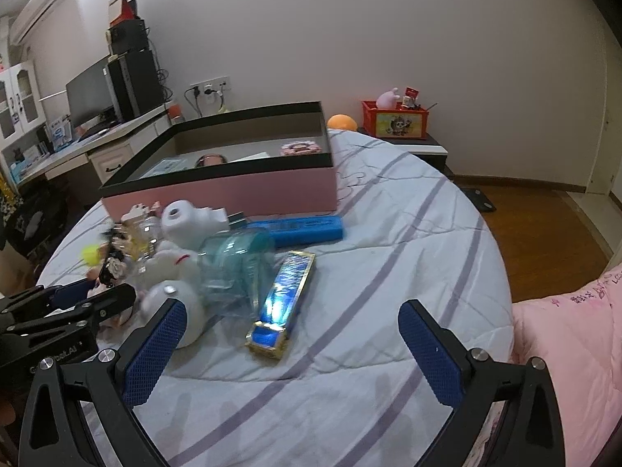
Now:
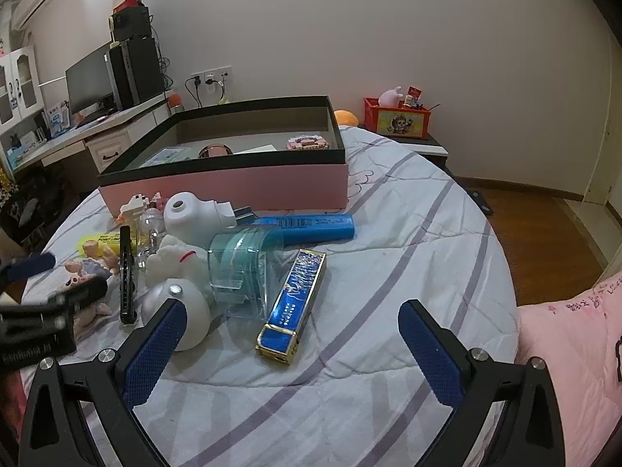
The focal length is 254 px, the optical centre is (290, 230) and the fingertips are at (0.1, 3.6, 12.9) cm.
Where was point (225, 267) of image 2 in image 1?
[216, 269]
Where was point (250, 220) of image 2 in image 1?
[243, 225]
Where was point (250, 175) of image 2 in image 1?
[244, 181]
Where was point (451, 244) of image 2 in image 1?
[441, 240]
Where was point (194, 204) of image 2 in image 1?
[190, 212]
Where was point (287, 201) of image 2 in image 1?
[279, 205]
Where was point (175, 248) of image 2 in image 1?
[170, 252]
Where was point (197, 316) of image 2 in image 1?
[193, 316]
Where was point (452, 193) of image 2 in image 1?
[444, 190]
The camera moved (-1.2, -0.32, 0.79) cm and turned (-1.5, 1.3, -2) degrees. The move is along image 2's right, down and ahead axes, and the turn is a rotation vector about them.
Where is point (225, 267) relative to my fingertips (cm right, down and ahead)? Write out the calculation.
In image 1: (216, 269)
Lens distortion: too large to triangulate
Estimated depth ≈ 14.0 cm
Right of the camera = (x − centre x) × depth ÷ focal length = (225 − 290) × 14.0 ÷ 254 = -3.6 cm
Down from the camera = (y − centre y) × depth ÷ focal length = (267 − 230) × 14.0 ÷ 254 = 2.0 cm
Offset = (right, down, depth) − fingertips = (-3.6, 2.0, 14.0) − (0.1, 3.6, 12.9) = (-3.7, -1.6, 1.1) cm
Would the fingertips close on that exact spot? maybe
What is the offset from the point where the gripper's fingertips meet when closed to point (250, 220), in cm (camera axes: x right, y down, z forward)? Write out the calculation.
In image 1: (243, 225)
Lens distortion: small
Without the rotation = (243, 225) rotated by (1.5, -1.3, 2) degrees = (237, 217)
Shift in x = 237 − 250 = -13 px
Pixels from centre = 237 − 290 = -53 px
Depth = (focal length × move right − pixels from centre × move ahead) ÷ shift = (254 × (-1.2) − (-53) × 0.79) ÷ (-13) = (-304.8 − (-41.87)) ÷ (-13) = -262.93 ÷ (-13) = 20.2 cm
Right of the camera = (x − centre x) × depth ÷ focal length = (250 − 290) × 20.2 ÷ 254 = -3.2 cm
Down from the camera = (y − centre y) × depth ÷ focal length = (220 − 230) × 20.2 ÷ 254 = -0.8 cm
Offset = (right, down, depth) − fingertips = (-3.2, -0.8, 20.2) − (0.1, 3.6, 12.9) = (-3.3, -4.4, 7.3) cm
Would the fingertips close on that exact spot? no
